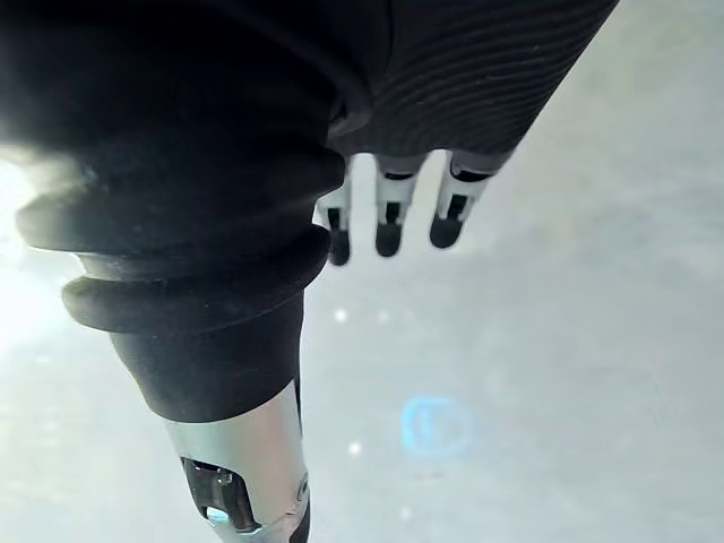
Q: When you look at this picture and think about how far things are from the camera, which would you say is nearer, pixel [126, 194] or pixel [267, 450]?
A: pixel [126, 194]
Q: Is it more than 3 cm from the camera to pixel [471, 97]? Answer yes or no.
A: yes
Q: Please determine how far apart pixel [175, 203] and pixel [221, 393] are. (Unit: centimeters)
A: 3.9
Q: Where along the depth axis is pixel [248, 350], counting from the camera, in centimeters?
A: 6.6
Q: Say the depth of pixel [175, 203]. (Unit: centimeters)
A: 4.6
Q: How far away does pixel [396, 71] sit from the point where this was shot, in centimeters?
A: 6.2
